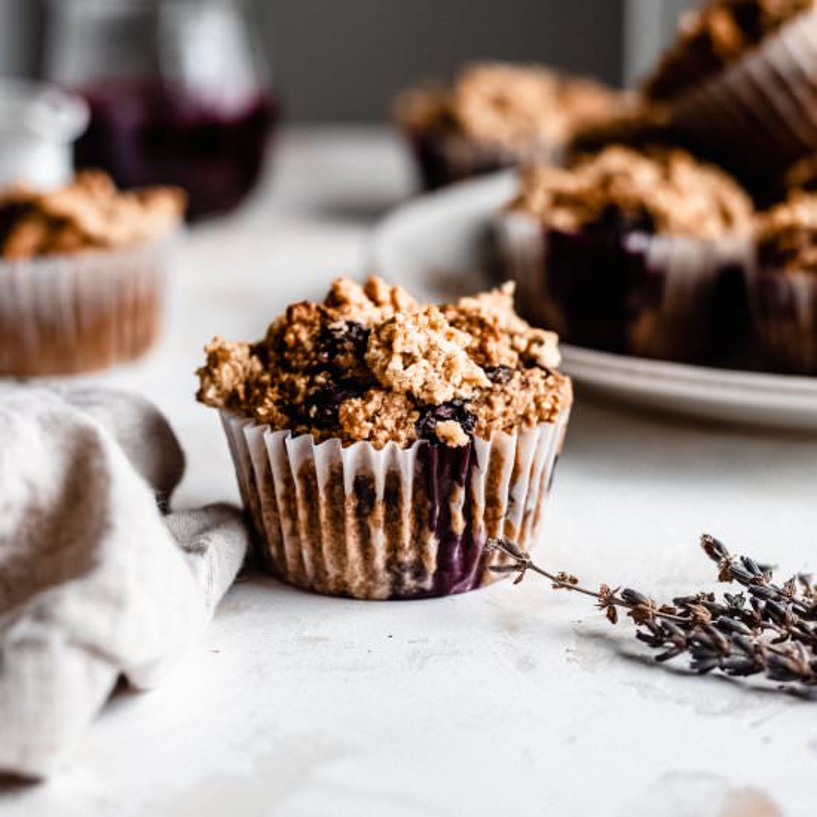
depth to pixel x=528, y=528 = 40.5 centimetres
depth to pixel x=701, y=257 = 51.0 centimetres
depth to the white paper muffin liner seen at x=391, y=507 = 38.6 centimetres
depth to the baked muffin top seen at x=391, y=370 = 38.1 centimetres
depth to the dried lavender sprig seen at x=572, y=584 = 38.7 centimetres
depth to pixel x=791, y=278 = 48.8 centimetres
